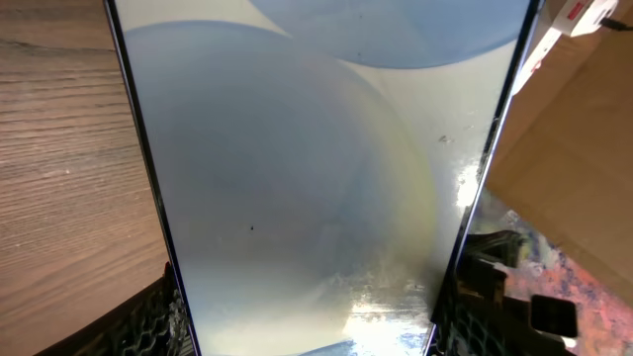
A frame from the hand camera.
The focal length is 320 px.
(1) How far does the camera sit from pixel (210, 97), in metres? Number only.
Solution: 0.060
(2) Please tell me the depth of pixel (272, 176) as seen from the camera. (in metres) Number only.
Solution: 0.070
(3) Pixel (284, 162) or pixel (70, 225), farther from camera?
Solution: pixel (70, 225)
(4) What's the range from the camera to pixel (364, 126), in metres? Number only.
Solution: 0.065
